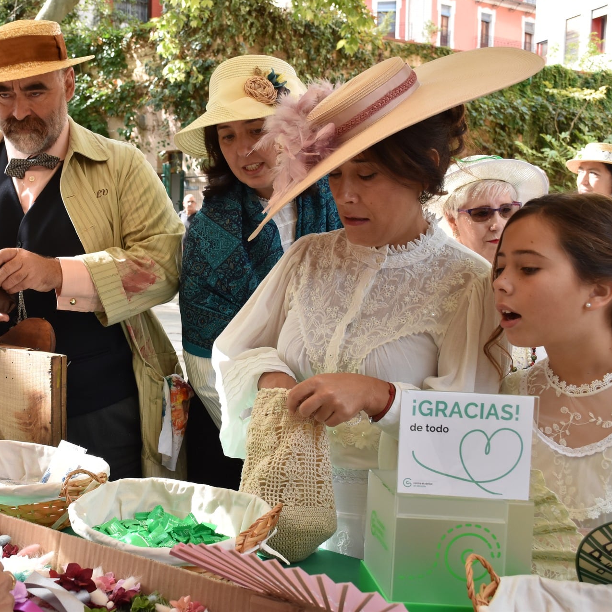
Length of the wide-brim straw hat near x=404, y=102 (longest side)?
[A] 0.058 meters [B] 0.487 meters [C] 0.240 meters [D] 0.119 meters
[B]
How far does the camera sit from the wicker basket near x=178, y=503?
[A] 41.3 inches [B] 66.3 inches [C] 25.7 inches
[B]
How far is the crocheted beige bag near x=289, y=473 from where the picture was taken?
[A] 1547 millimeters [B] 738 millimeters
[A]
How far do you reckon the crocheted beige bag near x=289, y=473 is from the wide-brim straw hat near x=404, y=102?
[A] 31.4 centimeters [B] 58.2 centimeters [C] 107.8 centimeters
[B]
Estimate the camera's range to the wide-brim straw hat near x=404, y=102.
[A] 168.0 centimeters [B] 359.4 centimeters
[A]
